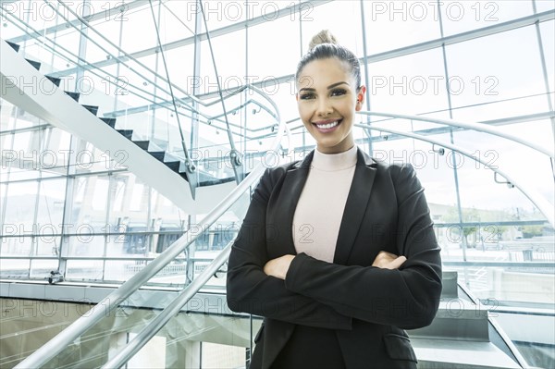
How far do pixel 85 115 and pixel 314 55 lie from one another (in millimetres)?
3911

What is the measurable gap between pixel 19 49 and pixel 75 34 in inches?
30.6

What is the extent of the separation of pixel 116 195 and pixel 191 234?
8.16m

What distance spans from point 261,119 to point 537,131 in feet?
11.5

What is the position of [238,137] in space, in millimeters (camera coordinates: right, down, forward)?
(-433, -520, 3787)

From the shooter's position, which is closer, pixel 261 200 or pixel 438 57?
pixel 261 200

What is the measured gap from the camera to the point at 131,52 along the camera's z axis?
8594 millimetres

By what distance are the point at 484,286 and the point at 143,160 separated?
11.7ft

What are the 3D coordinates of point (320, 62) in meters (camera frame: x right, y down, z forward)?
(0.11, -0.30, 0.86)

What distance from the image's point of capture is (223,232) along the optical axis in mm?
2695

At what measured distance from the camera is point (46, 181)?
916 centimetres

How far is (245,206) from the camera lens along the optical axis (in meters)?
2.14

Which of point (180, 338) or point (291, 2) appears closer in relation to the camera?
point (180, 338)

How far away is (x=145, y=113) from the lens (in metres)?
4.18

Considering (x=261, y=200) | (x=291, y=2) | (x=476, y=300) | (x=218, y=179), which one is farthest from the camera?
(x=291, y=2)

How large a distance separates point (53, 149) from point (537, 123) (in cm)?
1072

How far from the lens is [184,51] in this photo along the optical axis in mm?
8180

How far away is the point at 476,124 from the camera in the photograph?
225 centimetres

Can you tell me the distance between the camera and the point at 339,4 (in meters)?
7.04

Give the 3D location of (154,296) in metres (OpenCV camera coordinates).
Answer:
(-0.66, 0.60, 1.83)

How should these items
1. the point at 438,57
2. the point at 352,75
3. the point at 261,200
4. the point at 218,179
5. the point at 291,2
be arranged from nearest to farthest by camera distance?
the point at 352,75 → the point at 261,200 → the point at 218,179 → the point at 438,57 → the point at 291,2

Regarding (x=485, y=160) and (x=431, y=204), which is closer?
(x=485, y=160)

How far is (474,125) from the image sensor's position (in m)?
2.26
